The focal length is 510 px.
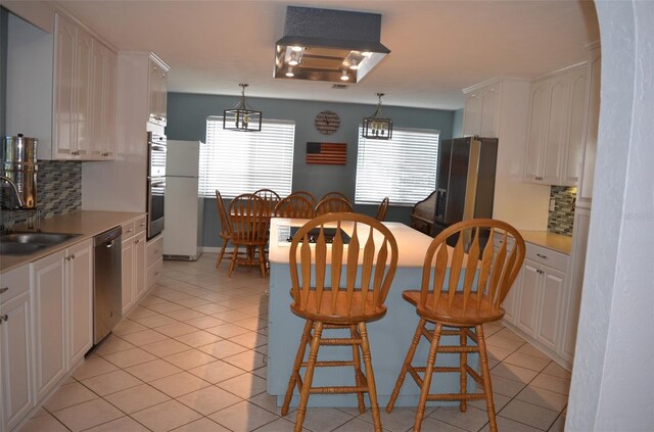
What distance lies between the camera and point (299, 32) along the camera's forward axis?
2.96m

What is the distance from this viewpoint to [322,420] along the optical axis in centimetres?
263

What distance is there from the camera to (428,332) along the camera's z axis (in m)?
2.54

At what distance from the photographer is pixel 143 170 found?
4.53 meters

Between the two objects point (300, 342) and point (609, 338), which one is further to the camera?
point (300, 342)

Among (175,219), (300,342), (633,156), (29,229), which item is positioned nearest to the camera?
(633,156)

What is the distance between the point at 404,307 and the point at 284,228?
1.37 metres

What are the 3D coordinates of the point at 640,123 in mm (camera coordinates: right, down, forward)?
(736, -219, 1206)

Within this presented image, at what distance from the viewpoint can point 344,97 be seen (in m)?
6.66

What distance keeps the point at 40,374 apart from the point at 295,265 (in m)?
1.39

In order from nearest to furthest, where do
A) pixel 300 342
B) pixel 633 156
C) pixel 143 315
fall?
pixel 633 156
pixel 300 342
pixel 143 315

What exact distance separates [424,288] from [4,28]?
2.99 meters

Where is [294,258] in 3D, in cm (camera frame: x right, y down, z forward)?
(-14, 19, 225)

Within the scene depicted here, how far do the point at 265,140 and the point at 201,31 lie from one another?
3581 mm

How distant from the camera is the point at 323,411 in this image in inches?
107

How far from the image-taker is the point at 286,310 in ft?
8.82

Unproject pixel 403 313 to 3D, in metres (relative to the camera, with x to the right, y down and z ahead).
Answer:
(0.41, 0.53, 2.78)

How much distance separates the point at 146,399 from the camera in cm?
277

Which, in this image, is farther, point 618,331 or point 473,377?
point 473,377

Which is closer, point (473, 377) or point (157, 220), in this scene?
point (473, 377)

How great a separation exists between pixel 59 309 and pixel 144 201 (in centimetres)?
196

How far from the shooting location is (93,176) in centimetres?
451

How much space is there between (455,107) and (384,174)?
4.37 feet
